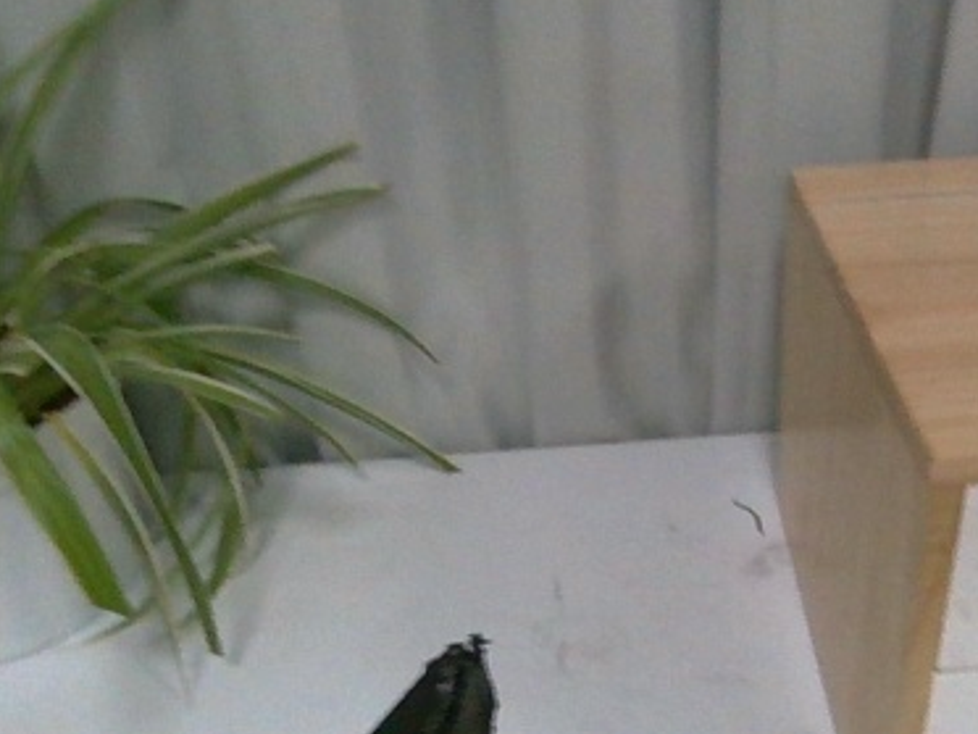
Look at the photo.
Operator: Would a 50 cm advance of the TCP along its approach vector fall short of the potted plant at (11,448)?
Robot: no
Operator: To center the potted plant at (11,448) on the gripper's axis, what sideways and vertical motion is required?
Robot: left by 275 mm, then down by 171 mm
